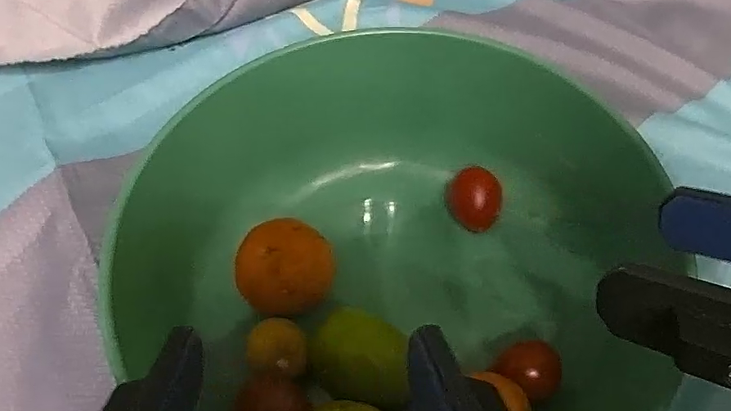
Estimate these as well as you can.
Determine the physical width of the small yellow fruit at (274, 345). [centimeters]
2.4
How wide is the small red tomato at (474, 194), so I know how far to open the claw (centimeters)?
2.7
how far is it the small red tomato at (474, 194) to the green bowl at (347, 135)
[centimeters]
6.7
